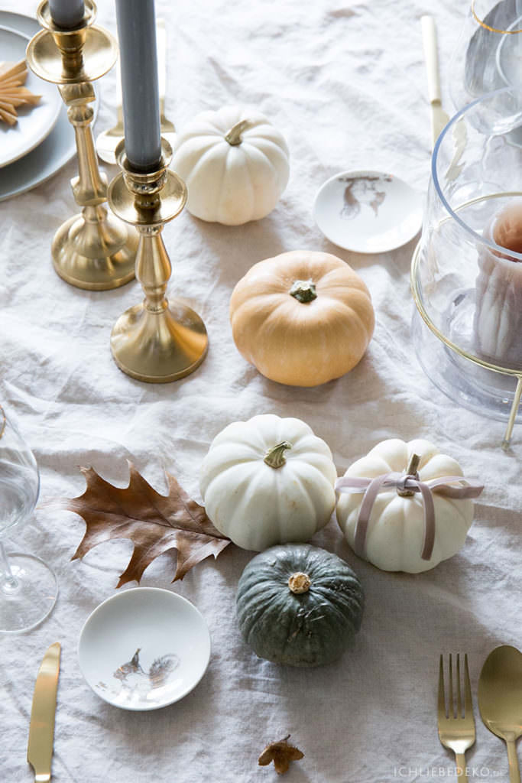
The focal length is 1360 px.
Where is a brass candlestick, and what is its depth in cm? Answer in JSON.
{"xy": [153, 320], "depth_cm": 109.0}
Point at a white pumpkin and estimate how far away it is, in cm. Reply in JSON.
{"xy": [405, 512], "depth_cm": 95.9}
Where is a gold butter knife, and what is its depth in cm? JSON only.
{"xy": [432, 76], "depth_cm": 130.0}
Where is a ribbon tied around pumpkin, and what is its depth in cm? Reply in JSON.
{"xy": [405, 489], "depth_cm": 96.3}
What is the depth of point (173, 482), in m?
1.021
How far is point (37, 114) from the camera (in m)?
1.212
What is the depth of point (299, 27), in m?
1.358
